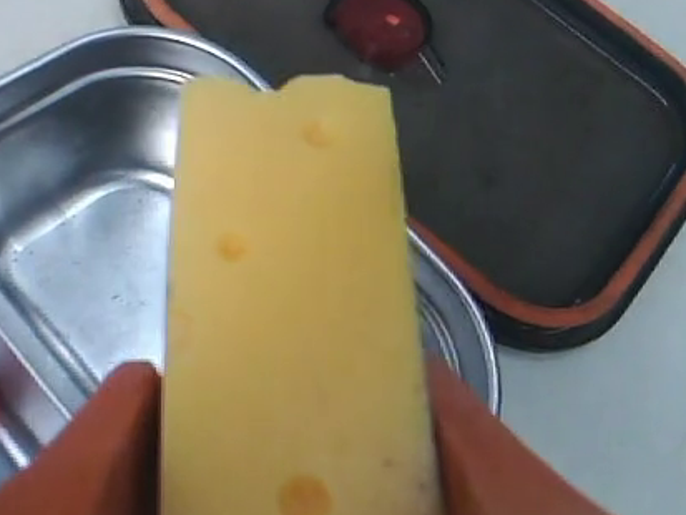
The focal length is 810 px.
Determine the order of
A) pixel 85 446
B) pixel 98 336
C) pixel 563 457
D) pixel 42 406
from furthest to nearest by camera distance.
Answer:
1. pixel 563 457
2. pixel 98 336
3. pixel 42 406
4. pixel 85 446

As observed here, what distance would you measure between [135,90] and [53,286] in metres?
0.063

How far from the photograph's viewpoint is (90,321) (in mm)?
236

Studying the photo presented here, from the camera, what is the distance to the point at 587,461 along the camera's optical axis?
271 millimetres

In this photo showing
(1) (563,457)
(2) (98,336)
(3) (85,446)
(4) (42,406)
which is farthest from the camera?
(1) (563,457)

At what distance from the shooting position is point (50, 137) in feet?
0.720

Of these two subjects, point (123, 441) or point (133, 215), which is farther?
point (133, 215)

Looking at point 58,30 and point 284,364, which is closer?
point 284,364

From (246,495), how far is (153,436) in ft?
0.065

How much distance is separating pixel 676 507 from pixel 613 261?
0.080 metres

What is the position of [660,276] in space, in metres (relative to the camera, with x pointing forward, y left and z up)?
(0.309, -0.113, -0.006)

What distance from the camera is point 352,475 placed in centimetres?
9.2

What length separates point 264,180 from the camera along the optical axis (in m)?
0.106

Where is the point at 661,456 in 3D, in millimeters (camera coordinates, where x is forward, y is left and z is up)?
(279, -101, -63)

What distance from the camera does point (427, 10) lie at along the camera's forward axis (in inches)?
12.45

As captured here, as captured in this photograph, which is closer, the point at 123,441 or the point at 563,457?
the point at 123,441

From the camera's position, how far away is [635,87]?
336 millimetres

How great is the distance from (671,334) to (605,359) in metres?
0.029

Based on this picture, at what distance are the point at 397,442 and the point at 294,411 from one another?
0.012 metres

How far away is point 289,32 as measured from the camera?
302 mm

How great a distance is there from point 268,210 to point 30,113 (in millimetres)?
130

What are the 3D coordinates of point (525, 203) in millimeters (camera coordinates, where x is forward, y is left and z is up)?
(297, -64, 19)

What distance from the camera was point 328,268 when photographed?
0.102 m
